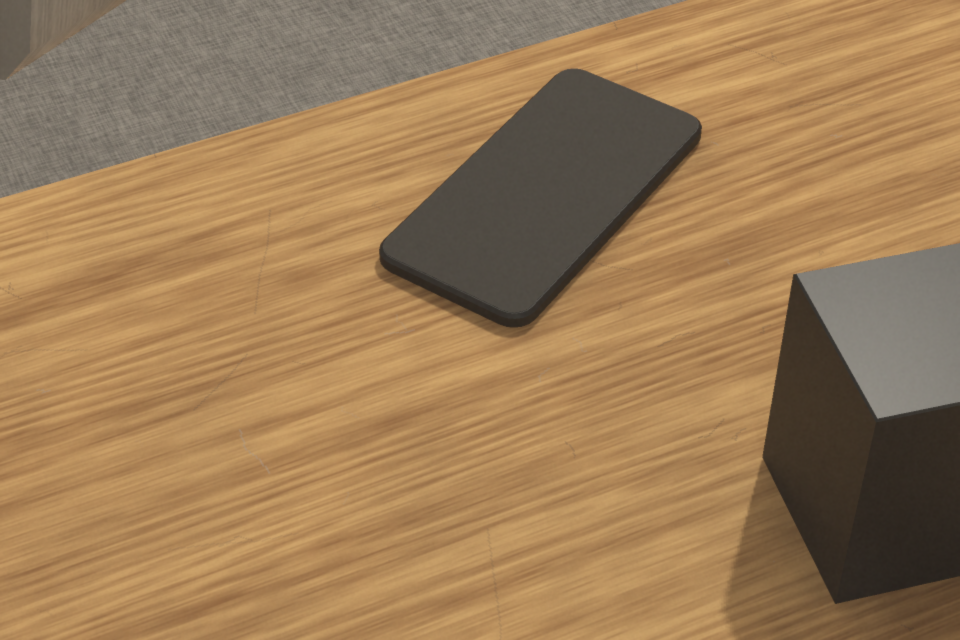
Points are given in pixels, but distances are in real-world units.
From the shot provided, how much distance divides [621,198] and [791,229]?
0.073 meters

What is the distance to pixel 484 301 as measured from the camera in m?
0.818

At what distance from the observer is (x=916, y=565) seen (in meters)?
0.719

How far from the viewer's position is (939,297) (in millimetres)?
695

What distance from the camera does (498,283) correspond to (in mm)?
826

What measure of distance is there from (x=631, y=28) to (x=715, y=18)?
4.1cm

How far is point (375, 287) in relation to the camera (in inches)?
32.87

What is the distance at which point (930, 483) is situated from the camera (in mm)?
687

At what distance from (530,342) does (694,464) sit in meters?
0.088

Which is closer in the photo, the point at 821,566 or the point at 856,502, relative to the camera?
the point at 856,502

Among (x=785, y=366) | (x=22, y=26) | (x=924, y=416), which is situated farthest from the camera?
(x=785, y=366)

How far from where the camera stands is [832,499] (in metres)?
0.706

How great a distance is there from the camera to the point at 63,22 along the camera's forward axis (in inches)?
15.69

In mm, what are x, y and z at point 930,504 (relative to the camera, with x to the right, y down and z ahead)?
(154, 63, 695)

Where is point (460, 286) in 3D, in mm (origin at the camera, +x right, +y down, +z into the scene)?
(-8, -14, 824)

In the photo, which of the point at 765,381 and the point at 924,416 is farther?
the point at 765,381

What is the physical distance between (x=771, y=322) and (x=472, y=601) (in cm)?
18.6

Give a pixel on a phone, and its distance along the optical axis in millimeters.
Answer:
(540, 197), 863 millimeters
